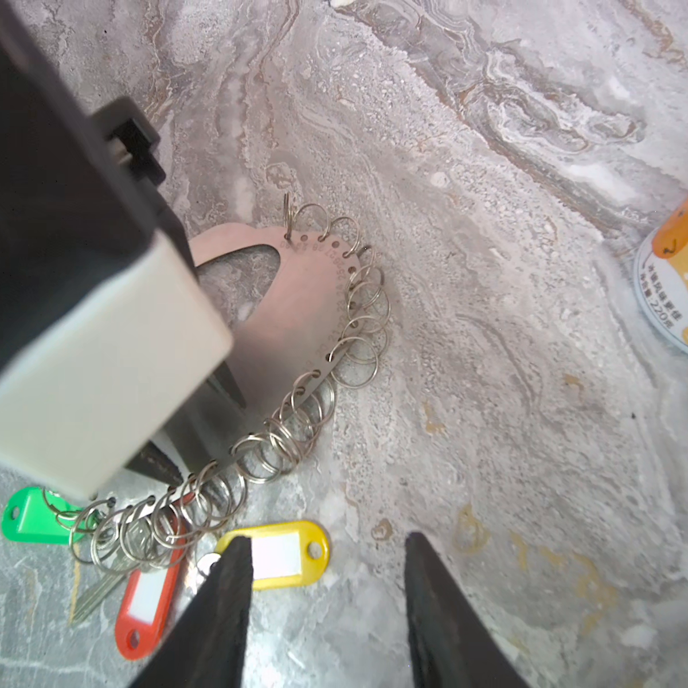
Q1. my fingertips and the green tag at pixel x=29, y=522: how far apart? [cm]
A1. Approx. 15.5 centimeters.

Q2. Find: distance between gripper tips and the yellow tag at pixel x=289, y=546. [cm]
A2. Approx. 7.4 centimeters.

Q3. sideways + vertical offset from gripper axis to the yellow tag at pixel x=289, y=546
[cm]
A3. 1.3 centimeters left, 5.8 centimeters down.

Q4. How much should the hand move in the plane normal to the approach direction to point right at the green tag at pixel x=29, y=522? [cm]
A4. 13.0 centimeters left, 6.0 centimeters down.

